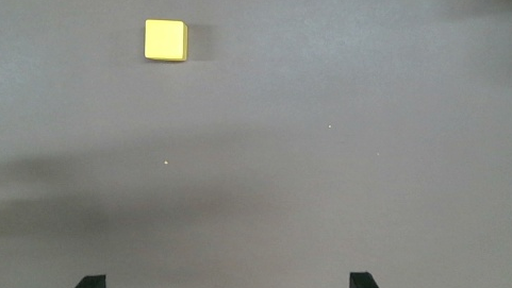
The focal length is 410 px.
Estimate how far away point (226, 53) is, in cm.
59.0
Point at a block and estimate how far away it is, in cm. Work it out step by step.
Location: (165, 40)
Edges: (144, 40), (187, 40)
Apparent span = 187 − 144 = 43 px
Real span ≈ 5.7 cm
Depth = focal length × real span / apparent span = 410 × 5.7 / 43 = 54.3 cm
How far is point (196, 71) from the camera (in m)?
0.594
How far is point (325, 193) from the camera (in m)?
0.612
